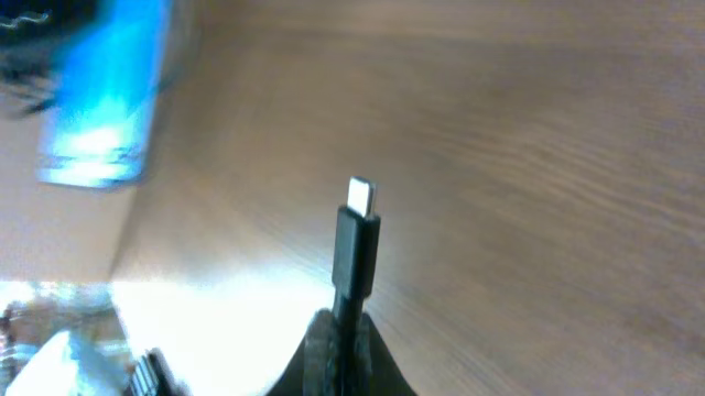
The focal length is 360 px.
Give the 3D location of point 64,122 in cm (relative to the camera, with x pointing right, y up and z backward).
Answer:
(-15.2, 4.0, -18.9)

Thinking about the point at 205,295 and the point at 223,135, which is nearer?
the point at 205,295

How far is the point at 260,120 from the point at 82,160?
1.181 feet

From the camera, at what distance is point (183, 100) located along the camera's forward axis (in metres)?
0.76

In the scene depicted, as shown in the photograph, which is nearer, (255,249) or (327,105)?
(327,105)

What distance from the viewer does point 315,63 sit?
1.527ft

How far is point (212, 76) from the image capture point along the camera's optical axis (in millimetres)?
678

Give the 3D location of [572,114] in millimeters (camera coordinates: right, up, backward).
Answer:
(158, 58, -252)

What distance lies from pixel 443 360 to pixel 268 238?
0.882 ft

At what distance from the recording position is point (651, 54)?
0.23m

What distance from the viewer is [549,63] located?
0.27m

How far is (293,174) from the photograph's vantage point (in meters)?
0.45

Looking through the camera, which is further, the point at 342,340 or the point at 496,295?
the point at 496,295

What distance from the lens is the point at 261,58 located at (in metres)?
0.56

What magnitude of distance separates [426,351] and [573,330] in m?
0.11

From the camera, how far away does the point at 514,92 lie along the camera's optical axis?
282 mm

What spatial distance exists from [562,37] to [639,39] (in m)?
0.05
